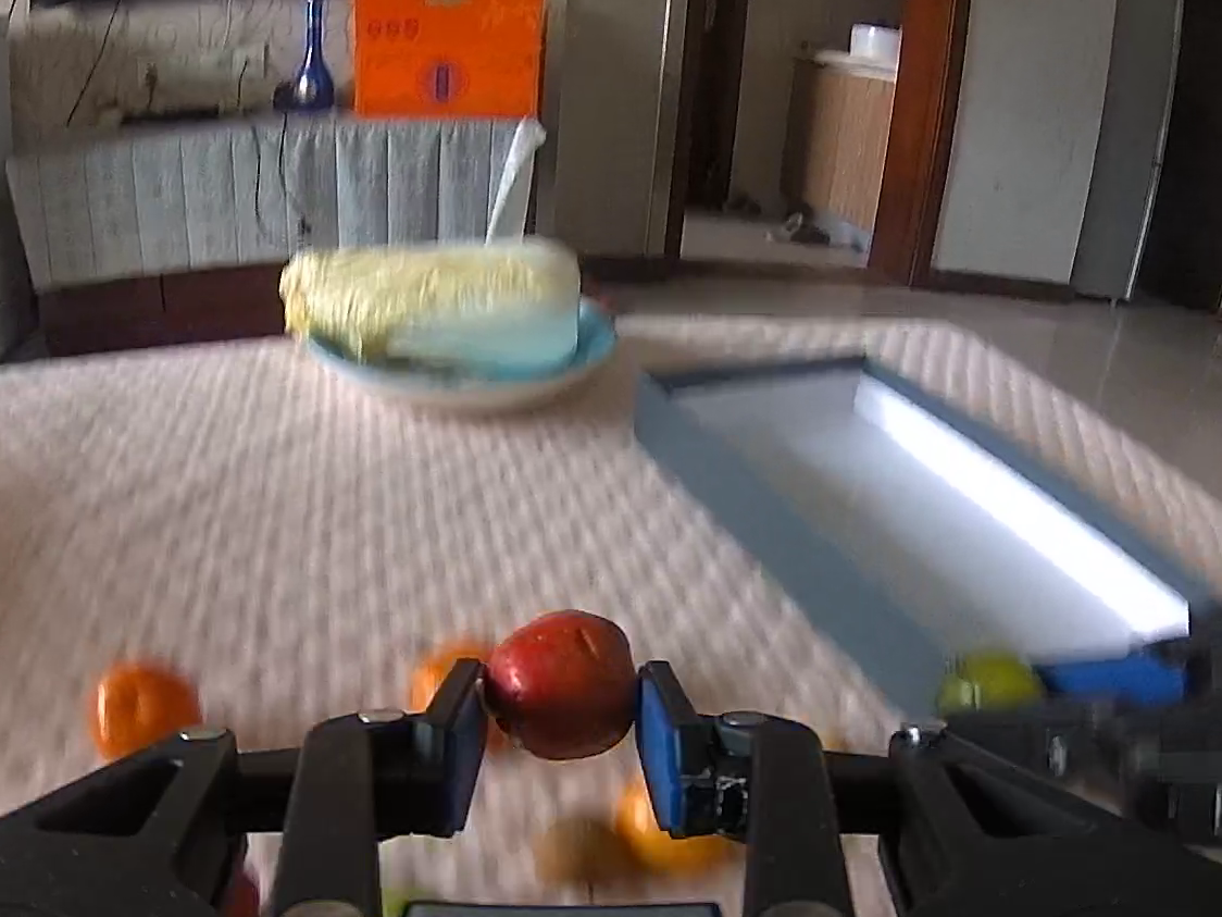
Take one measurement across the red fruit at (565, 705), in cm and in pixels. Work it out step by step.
True size ≈ 2.7 cm
Edge pixels: (544, 616), (578, 757)
Apparent size = sqrt((578 - 544)^2 + (757 - 616)^2) = 145 px
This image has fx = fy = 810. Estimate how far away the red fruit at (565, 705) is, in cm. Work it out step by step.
Depth = focal length * true size / apparent size = 810 * 2.7 / 145 = 15.1 cm
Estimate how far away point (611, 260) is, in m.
2.288
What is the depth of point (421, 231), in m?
1.742
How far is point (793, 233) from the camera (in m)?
3.102
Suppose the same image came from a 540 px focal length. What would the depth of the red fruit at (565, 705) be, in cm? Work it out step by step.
Depth = focal length * true size / apparent size = 540 * 2.7 / 145 = 10.1 cm
